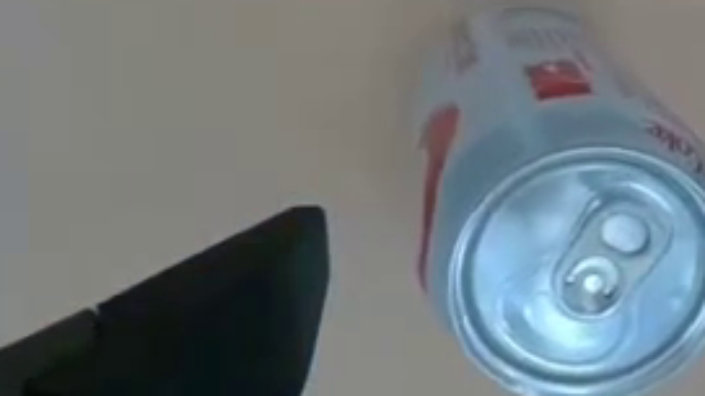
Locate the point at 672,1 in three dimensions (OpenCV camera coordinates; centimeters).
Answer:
(10.1, -6.2, 24.8)

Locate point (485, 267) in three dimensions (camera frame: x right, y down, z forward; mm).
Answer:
(25, 13, 155)

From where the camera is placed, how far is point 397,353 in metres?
0.297

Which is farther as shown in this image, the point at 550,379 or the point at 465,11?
the point at 465,11

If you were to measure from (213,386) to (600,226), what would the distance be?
89 millimetres

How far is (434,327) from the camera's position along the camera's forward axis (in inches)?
11.51

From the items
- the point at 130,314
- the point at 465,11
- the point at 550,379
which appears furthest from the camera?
the point at 465,11

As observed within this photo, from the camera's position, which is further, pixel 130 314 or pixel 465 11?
pixel 465 11

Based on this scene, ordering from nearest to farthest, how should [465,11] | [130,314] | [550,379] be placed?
[130,314] < [550,379] < [465,11]

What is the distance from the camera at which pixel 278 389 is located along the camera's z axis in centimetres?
9.7

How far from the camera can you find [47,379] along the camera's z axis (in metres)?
0.070

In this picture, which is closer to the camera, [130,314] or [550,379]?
[130,314]

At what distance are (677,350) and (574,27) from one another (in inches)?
4.56

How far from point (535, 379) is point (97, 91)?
0.172 metres

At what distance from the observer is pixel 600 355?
0.520ft

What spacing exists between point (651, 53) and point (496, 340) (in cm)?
13.8

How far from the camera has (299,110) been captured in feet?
0.887

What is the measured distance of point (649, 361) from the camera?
15.7 cm

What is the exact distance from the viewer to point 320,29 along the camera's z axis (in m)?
0.261

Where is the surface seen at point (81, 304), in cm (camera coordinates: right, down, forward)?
(-8.4, 3.3, 29.9)

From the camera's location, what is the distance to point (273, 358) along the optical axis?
0.311 feet

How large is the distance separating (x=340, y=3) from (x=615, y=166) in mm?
134

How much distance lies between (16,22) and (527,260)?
0.184 m
